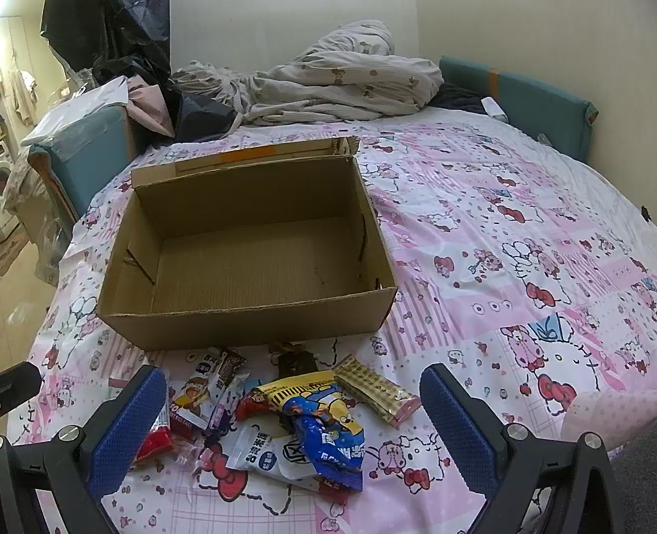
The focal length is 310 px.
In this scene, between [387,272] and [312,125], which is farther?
[312,125]

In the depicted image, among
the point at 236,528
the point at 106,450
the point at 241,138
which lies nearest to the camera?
the point at 106,450

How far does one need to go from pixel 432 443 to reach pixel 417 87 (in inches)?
44.12

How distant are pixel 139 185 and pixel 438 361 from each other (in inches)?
15.73

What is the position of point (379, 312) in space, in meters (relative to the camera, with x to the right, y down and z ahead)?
(0.049, 0.043, 0.292)

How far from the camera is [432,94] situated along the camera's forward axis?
107.5cm

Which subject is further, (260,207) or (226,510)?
(260,207)

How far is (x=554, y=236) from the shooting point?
0.428 metres

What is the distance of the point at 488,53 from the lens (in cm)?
110.4

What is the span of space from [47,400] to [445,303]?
1.630 feet

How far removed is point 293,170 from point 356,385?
9.78 inches

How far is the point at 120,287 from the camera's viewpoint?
0.281 m

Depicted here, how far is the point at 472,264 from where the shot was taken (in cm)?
38.6

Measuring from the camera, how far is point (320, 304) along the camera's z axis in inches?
10.00

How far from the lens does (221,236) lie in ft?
1.350

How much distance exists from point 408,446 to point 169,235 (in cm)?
40.0

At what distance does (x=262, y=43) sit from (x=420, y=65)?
35.10 inches

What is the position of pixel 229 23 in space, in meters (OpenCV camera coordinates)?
(-0.472, -1.302, 1.215)

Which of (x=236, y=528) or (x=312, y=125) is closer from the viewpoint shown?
(x=236, y=528)

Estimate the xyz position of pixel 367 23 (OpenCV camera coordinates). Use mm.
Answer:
(220, -1143, 1131)

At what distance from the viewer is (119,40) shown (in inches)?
29.68

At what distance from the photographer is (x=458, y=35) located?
1.220 meters

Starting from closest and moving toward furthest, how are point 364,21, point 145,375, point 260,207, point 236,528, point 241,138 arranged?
point 145,375 < point 236,528 < point 260,207 < point 241,138 < point 364,21
